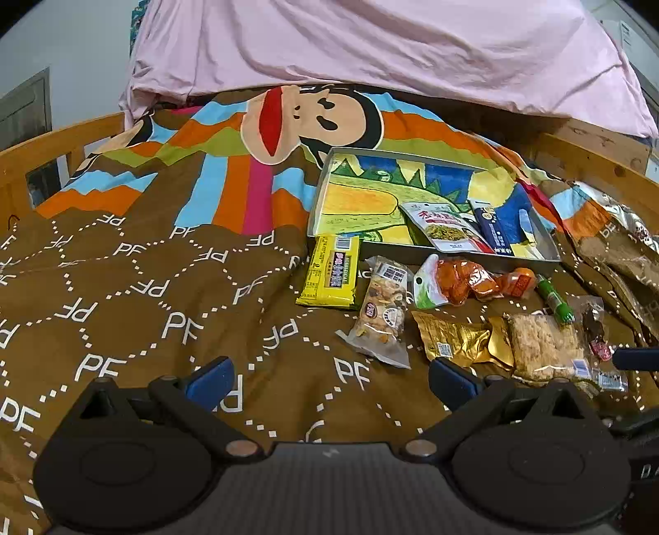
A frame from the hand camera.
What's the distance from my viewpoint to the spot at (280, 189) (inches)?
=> Seen from the camera, the spot at (280, 189) lies at a depth of 15.7 in.
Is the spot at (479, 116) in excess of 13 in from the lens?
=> yes
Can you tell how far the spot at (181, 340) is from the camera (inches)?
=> In this image, the depth of the spot at (181, 340) is roughly 7.8 in.
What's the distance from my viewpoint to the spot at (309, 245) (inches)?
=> In camera coordinates, the spot at (309, 245) has a depth of 13.9 in.
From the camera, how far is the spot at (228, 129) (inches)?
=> The depth at the spot at (228, 129) is 19.5 in.
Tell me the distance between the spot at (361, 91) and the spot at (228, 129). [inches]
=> The 3D distance between the spot at (361, 91) and the spot at (228, 129) comes to 13.3 in.
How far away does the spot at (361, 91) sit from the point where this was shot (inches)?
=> From where the picture was taken, the spot at (361, 91) is about 24.3 in away.
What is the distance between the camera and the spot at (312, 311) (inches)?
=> The distance from the camera to the spot at (312, 311) is 10.8 in.
